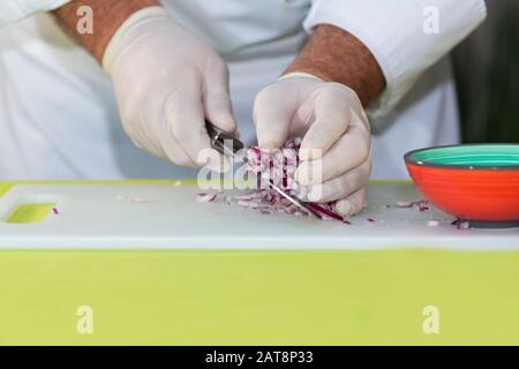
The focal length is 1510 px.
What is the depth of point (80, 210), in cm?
117.5
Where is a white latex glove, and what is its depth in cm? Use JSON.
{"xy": [168, 88], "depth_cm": 121.6}
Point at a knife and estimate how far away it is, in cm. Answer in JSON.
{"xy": [237, 145], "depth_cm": 117.9}
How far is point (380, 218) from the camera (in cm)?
115.2
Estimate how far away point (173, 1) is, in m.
1.38
